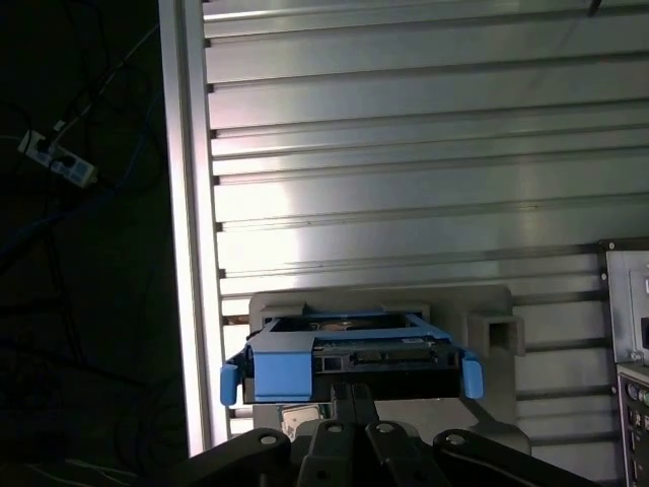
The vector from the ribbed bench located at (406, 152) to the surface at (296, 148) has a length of 92 mm.
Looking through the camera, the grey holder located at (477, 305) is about 330 mm away.
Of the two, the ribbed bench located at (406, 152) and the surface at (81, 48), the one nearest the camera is the ribbed bench located at (406, 152).
